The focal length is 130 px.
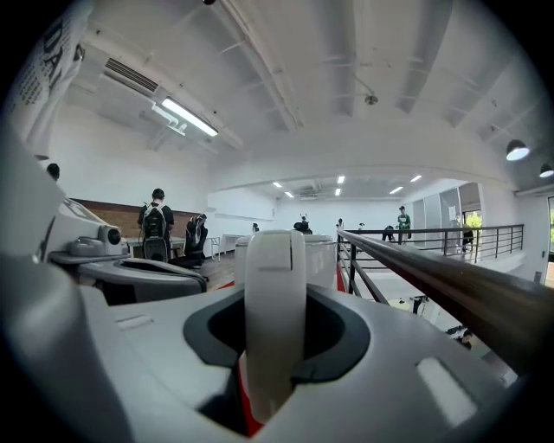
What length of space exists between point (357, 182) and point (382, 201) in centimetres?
136.1

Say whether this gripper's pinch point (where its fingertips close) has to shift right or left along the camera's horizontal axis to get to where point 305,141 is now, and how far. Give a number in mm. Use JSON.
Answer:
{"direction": "right", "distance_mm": 571}

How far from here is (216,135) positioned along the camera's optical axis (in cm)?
255.2

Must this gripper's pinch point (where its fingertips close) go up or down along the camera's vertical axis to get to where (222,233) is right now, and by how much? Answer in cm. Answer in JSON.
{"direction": "down", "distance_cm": 35.8}

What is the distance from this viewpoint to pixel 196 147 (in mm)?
2798

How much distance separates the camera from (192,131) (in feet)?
7.004

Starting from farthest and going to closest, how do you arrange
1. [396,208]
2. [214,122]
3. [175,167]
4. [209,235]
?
1. [396,208]
2. [209,235]
3. [175,167]
4. [214,122]

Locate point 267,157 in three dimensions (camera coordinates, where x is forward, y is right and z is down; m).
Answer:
(2.771, -0.260, -1.437)

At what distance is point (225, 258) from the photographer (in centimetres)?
353.7

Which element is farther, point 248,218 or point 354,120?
point 248,218

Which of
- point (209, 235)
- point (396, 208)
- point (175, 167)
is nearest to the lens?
point (175, 167)

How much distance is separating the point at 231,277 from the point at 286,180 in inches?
90.01

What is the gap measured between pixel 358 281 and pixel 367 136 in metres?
2.831

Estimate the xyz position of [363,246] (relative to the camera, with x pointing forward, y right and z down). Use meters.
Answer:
(0.635, 0.463, 0.140)

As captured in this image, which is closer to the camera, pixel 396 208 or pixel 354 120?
pixel 354 120

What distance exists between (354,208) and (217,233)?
5.290 metres

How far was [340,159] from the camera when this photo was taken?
7.317ft

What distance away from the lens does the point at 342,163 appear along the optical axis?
2.222m

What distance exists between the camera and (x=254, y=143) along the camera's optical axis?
9.453 ft

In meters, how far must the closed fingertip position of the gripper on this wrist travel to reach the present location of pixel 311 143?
2.931

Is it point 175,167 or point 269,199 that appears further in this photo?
point 269,199

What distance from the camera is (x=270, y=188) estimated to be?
510.9 cm

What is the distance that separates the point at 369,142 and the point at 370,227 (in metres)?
3.866

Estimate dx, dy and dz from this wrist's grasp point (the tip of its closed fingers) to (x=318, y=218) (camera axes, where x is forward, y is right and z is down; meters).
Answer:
(5.336, 1.720, -0.153)

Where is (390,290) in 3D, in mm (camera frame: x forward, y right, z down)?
(1518, 1761, 1100)

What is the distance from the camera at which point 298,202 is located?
5.608m

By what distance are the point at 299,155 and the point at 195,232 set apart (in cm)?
252.3
